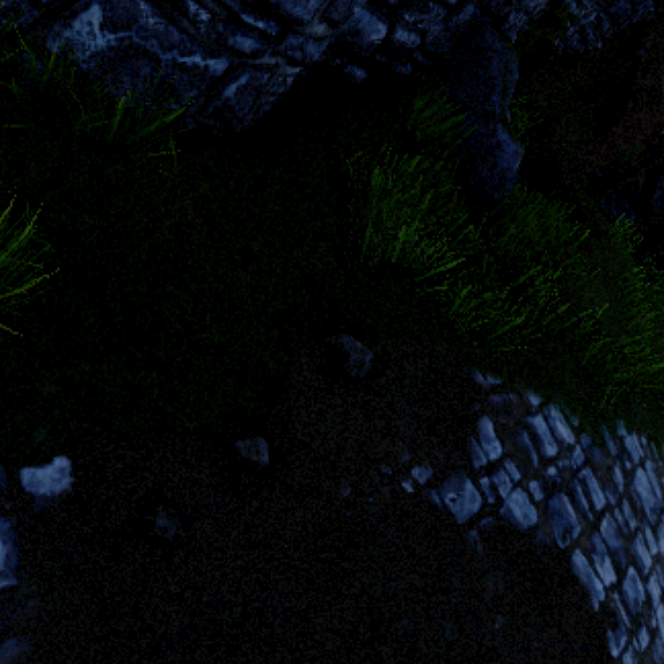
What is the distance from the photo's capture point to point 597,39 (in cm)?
1077

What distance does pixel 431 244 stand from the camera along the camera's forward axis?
20.2 feet

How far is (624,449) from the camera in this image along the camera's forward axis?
21.4 ft

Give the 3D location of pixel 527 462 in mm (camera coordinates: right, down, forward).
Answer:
(1631, 1034, 5429)

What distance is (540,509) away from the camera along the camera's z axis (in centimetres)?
530

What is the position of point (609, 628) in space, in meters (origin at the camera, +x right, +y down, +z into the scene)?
(2.19, 2.26, 5.24)

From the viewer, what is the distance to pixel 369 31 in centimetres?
587

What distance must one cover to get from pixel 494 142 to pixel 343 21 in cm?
276

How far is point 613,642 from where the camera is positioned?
5.21m

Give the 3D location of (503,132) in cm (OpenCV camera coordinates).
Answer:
(195, -227, 707)

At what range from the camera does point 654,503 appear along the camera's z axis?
6645mm

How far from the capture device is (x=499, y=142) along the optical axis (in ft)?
23.3

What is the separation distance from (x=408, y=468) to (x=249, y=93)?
3039mm

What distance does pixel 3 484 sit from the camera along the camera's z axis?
338 cm

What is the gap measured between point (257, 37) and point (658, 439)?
6.07m
